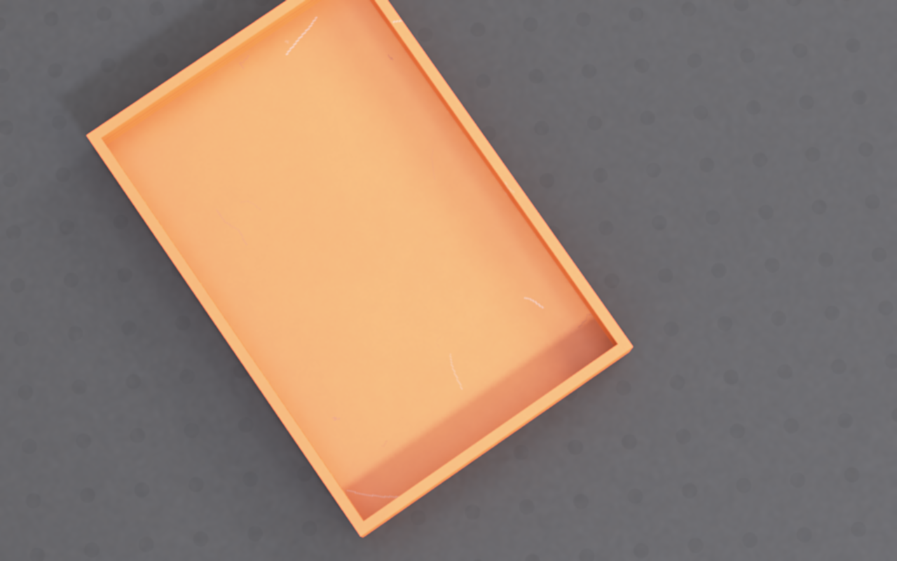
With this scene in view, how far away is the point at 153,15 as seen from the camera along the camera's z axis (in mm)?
487

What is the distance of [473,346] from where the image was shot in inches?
18.66

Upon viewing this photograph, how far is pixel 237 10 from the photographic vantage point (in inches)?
19.17

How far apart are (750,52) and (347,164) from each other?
0.300ft

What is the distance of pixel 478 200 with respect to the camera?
1.569 feet

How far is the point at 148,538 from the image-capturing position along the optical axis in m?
0.472

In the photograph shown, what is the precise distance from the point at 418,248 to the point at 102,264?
0.068 metres

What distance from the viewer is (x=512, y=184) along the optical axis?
1.544ft

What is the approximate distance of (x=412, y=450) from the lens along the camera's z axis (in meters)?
0.471

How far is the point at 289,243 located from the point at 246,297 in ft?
0.049

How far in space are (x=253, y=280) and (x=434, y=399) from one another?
0.152 ft

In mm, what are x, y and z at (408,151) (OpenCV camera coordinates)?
(-9, -28, 480)

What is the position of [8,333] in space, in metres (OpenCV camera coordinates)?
(-0.095, 0.011, 0.478)

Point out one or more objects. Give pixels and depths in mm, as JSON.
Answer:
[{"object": "tray", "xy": [359, 248], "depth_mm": 477}]

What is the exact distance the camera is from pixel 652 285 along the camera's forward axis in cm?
47.9
